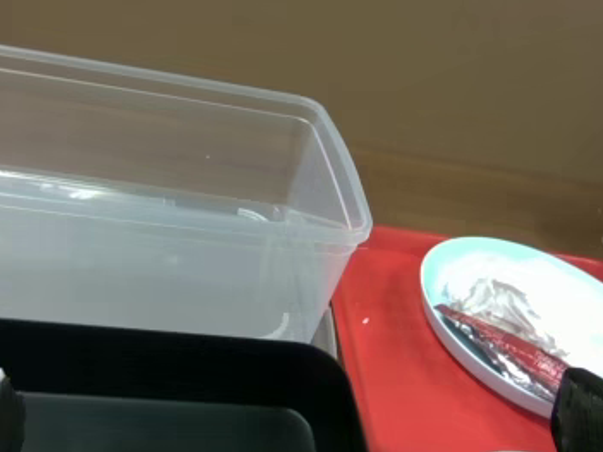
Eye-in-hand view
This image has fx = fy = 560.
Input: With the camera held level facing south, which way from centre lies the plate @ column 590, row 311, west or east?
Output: West.
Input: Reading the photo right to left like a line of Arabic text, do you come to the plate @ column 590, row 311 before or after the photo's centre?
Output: Before.
